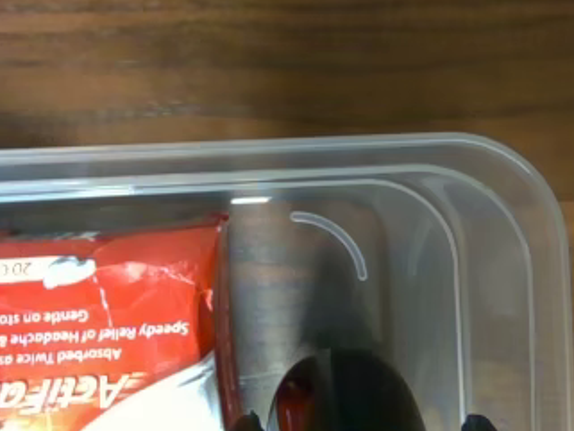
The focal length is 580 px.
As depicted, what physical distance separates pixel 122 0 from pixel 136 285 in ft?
0.294

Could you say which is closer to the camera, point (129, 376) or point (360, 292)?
point (129, 376)

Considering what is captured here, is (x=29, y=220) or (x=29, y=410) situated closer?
(x=29, y=410)

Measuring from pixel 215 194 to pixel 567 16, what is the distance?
0.424ft

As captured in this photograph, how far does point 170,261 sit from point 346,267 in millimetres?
62

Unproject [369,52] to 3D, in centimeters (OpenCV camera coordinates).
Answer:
(2.7, -5.1, 18.5)

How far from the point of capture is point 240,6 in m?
0.184

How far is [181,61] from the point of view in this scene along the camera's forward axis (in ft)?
0.604

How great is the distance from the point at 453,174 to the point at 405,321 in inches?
2.01

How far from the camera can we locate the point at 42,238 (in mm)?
153

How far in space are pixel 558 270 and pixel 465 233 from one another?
36 millimetres

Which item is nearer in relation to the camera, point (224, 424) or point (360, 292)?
point (224, 424)

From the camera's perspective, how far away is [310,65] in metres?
0.185

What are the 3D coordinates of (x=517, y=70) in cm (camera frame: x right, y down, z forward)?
(7.6, -4.8, 18.6)

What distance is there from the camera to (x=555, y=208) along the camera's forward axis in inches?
7.39

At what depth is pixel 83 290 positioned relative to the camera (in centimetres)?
14.5

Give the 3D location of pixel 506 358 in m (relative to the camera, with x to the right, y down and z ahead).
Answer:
(0.076, 0.049, 0.190)

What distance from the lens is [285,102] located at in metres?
0.185

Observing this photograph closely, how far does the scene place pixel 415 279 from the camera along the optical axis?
188mm

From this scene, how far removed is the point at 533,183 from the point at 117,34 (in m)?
0.139

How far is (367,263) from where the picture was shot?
18.7 cm
